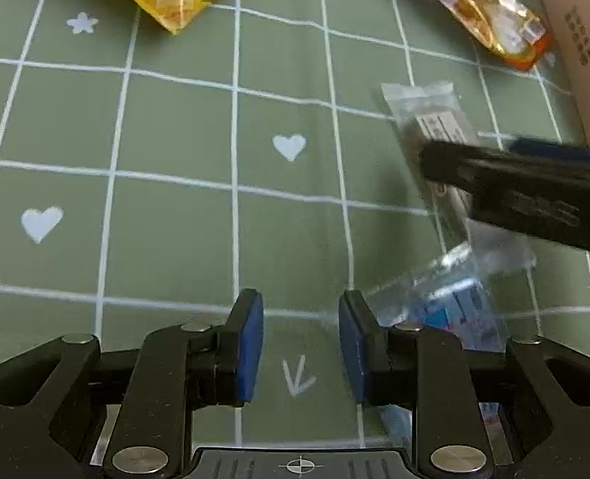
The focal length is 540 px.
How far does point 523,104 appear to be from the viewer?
0.965ft

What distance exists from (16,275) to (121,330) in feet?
0.14

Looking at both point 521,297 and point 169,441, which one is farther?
point 521,297

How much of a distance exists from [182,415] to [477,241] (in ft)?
0.65

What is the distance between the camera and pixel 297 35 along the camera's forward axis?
255mm

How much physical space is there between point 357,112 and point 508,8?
151 millimetres

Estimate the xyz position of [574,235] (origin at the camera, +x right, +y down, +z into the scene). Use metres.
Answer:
(0.080, 0.001, 0.140)

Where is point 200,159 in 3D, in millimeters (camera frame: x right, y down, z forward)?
(-38, -32, 211)

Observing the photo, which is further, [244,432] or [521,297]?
[521,297]

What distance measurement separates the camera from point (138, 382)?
0.268 ft

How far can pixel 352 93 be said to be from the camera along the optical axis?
0.829 feet

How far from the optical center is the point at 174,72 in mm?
222

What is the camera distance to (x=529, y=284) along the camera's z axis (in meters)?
0.24

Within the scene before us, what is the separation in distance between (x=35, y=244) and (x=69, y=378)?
4.44 inches

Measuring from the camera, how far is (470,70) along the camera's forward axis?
289mm

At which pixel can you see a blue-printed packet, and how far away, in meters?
[456,303], 0.225 meters

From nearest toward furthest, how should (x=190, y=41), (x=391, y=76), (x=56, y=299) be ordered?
(x=56, y=299)
(x=190, y=41)
(x=391, y=76)

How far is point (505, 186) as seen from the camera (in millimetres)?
157
